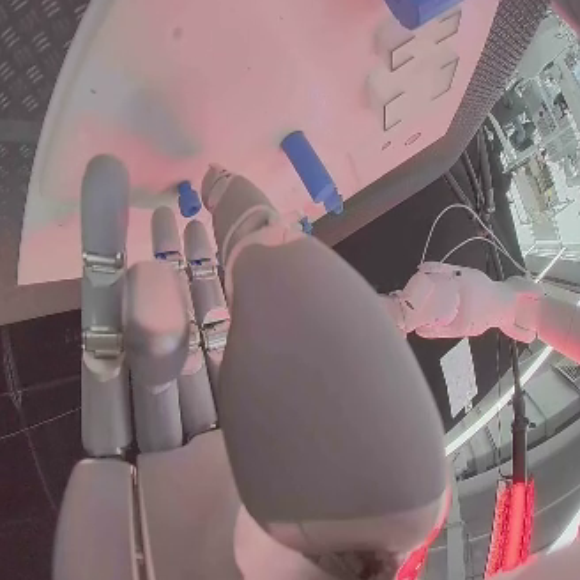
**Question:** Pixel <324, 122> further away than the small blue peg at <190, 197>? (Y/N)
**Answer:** Y

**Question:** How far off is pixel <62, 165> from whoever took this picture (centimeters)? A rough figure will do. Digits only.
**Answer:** 7

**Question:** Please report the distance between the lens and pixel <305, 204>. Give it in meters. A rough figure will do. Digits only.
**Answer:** 0.30

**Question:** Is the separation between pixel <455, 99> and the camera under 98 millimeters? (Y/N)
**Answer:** N

